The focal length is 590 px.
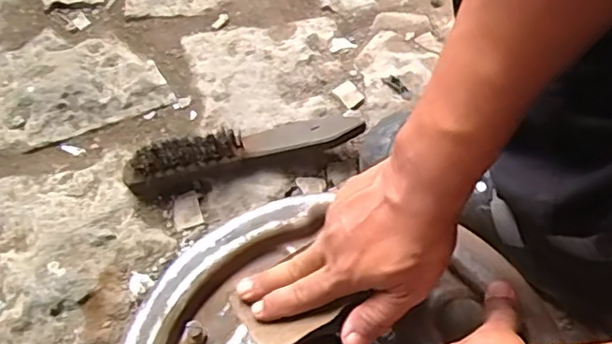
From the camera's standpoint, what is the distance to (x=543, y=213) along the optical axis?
42.5cm

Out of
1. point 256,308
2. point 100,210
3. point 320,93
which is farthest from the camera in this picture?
point 320,93

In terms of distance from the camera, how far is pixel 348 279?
1.244 ft

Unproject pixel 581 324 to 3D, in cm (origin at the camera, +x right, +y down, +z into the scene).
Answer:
(23.1, 12.8, 50.5)

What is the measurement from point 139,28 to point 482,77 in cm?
48.8

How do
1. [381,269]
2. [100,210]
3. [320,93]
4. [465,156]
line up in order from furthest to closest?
[320,93]
[100,210]
[381,269]
[465,156]

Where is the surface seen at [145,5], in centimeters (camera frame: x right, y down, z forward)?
(-19.0, -19.7, 69.8)

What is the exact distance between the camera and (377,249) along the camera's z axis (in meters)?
0.366

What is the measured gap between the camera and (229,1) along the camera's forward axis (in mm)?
714

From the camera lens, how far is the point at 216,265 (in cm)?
43.7

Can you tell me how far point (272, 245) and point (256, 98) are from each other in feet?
0.708

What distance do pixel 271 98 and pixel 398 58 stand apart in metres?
0.147

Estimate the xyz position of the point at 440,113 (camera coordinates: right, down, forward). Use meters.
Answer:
(0.073, -0.032, 0.327)

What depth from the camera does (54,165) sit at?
0.595 meters

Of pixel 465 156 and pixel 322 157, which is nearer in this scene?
pixel 465 156

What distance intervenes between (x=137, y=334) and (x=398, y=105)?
34.4 cm

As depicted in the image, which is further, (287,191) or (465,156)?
(287,191)

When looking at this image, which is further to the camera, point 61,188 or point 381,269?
point 61,188

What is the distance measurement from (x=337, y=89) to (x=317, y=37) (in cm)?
7.3

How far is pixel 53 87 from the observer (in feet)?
2.033

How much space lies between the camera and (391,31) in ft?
2.222

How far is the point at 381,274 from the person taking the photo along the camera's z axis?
1.196ft

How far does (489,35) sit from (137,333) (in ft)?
0.981
